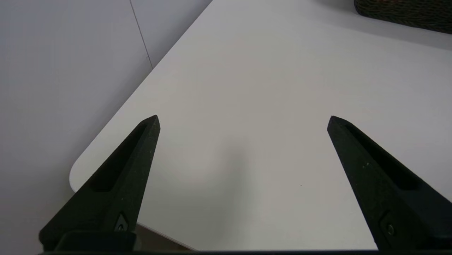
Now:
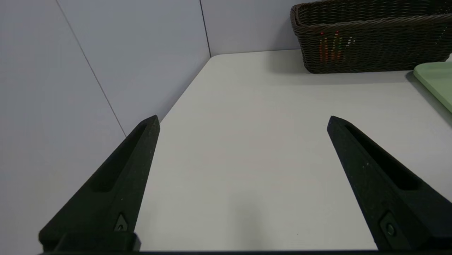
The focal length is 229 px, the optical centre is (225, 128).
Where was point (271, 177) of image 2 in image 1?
[289, 125]
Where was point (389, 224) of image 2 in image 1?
on the gripper
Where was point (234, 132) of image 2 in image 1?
[260, 66]
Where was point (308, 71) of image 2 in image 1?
[357, 11]
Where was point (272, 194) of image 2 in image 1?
[286, 142]
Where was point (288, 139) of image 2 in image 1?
[314, 88]
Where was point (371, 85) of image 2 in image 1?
[420, 46]
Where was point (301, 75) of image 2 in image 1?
[346, 14]
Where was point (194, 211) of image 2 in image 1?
[210, 140]
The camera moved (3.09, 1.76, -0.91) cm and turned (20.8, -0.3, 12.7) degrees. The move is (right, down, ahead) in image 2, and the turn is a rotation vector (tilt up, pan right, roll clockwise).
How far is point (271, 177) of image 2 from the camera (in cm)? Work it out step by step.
In image 1: (289, 125)
Lens distortion: small
Without the rotation = (289, 125) rotated by (-20.8, 0.3, -12.7) degrees = (301, 195)
Parallax in x = 301 - 271 = 30 px
Pixels from centre = 301 - 225 = 76 px
Depth = (focal length * move right - pixels from centre * move ahead) / parallax = (229 * 3.09 - 76 * (-0.91)) / 30 = (707.61 - (-69.16)) / 30 = 776.77 / 30 = 25.9 cm
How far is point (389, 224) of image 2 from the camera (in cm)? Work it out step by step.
In image 1: it moves with the camera, so can't triangulate
Depth by eye ~ 7.6 cm
